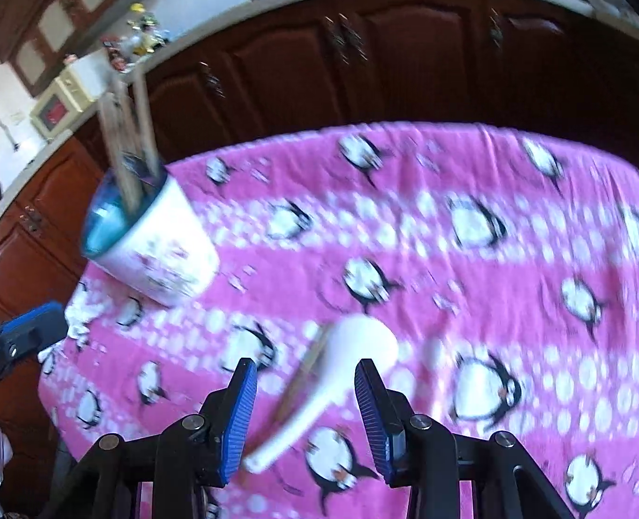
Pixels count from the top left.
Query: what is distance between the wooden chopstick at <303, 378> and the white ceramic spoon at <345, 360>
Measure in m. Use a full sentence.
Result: The wooden chopstick at <303, 378> and the white ceramic spoon at <345, 360> sit about 0.035 m from each other.
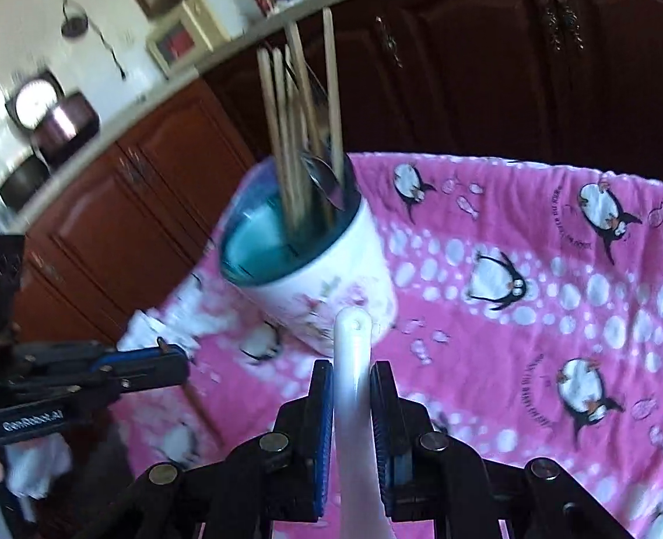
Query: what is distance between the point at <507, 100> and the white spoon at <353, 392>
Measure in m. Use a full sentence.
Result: The point at <507, 100> and the white spoon at <353, 392> sit about 0.851 m from each other.
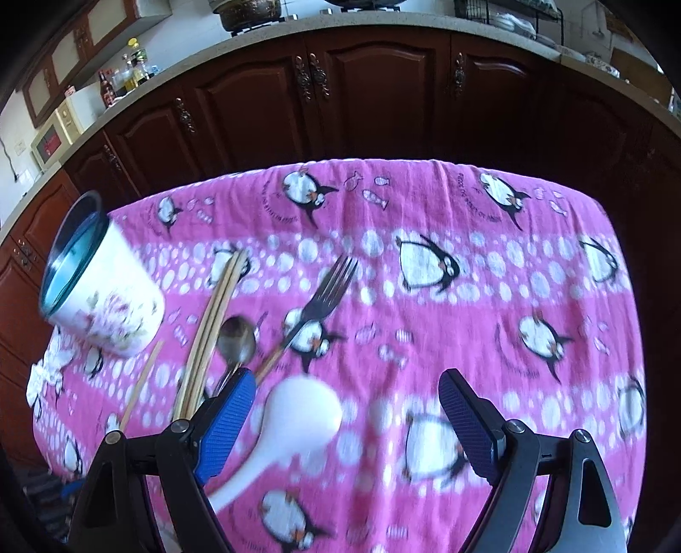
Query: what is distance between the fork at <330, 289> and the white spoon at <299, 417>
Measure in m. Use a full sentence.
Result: The fork at <330, 289> and the white spoon at <299, 417> sit about 0.106 m from each other.
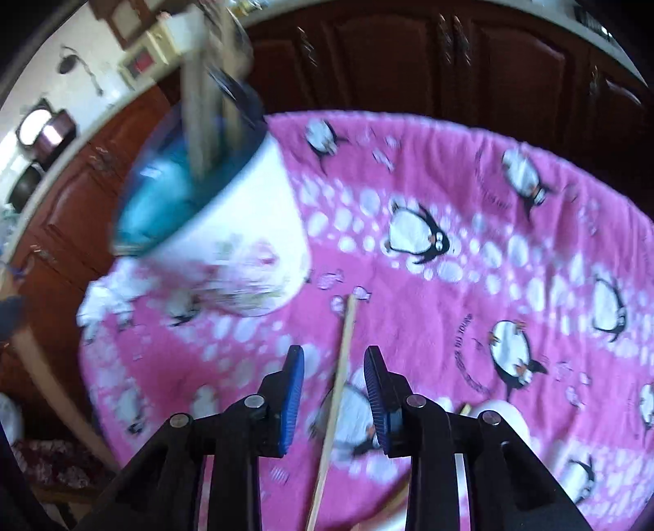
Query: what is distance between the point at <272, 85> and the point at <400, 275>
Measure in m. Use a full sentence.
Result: The point at <272, 85> and the point at <400, 275> sit about 0.882 m from each other.
